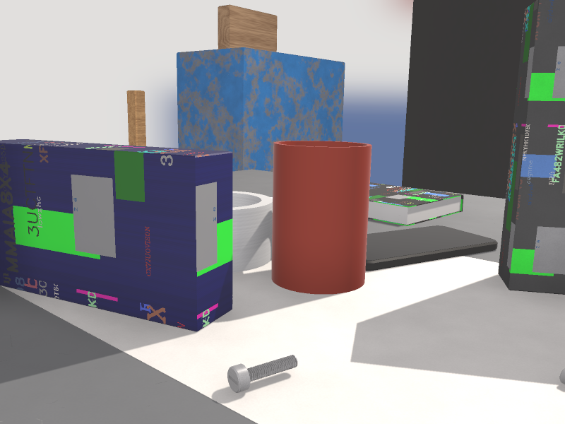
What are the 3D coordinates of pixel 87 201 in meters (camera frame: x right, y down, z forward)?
(-0.114, -0.006, 0.308)

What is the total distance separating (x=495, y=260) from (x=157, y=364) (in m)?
0.31

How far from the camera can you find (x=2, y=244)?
348mm

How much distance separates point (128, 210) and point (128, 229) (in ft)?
0.04

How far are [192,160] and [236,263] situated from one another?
141 mm

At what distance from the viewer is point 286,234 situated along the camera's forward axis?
0.35 metres

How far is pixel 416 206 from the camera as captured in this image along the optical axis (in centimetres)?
57.9

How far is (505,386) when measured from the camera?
9.36 inches

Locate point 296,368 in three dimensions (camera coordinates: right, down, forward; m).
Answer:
(0.007, 0.075, 0.251)

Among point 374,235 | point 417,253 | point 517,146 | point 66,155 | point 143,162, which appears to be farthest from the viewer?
point 374,235

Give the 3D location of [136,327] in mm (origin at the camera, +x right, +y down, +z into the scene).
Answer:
(-81, 65, 294)

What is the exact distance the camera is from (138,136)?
98.63 inches

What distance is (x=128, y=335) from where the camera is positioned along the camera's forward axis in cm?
28.4

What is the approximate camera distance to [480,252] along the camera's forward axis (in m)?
0.47

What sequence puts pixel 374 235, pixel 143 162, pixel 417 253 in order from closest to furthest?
1. pixel 143 162
2. pixel 417 253
3. pixel 374 235

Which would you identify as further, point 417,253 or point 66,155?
point 417,253

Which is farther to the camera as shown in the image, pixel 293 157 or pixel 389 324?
pixel 293 157

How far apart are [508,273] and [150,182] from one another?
25.2cm

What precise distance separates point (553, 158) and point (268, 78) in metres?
1.70

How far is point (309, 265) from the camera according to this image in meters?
0.35

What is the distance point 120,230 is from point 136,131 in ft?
7.57

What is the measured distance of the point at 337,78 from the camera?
7.601ft

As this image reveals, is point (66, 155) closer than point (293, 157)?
Yes
